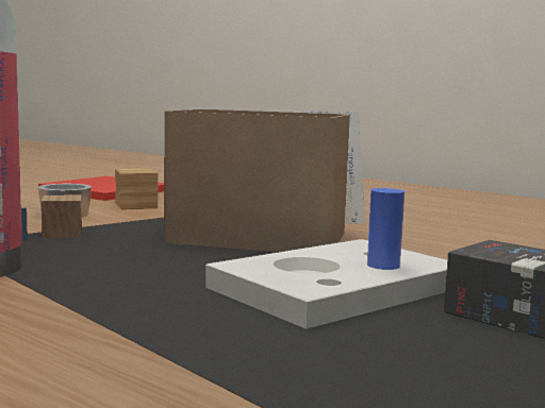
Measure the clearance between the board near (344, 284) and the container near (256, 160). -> 2.1 cm
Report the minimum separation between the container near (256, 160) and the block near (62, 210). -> 6.3 cm
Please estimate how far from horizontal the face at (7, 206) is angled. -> 90 deg
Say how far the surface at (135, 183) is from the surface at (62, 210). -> 13.8 cm
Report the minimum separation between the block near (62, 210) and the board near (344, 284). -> 16.4 cm
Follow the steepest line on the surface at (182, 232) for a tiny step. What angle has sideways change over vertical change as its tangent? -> 0 deg
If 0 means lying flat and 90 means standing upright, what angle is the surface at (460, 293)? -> 90 deg
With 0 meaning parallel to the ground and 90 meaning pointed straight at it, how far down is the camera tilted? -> 9 deg
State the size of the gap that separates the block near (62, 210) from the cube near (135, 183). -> 10.0 cm
